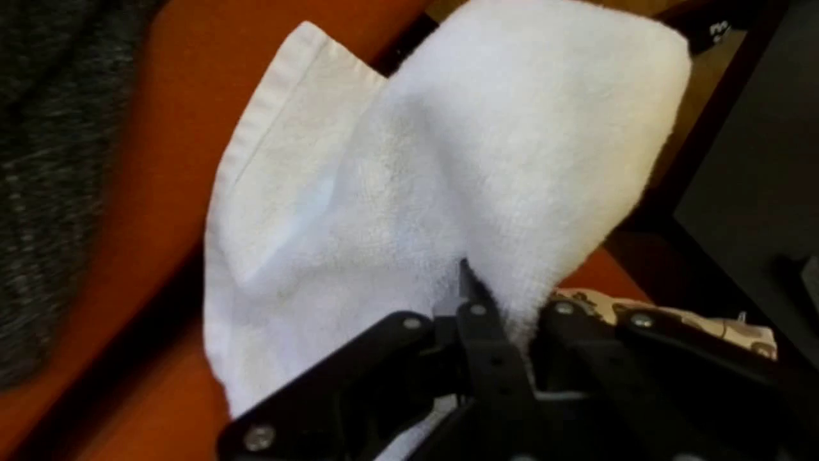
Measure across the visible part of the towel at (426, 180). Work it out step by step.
Real size ≈ 19.1 cm
Endpoints: (205, 235), (673, 119)
Size in pixels = sqrt((673 - 205)^2 + (235 - 119)^2) = 482 px
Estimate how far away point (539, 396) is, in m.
0.10
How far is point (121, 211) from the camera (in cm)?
20.3
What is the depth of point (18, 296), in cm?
17.1
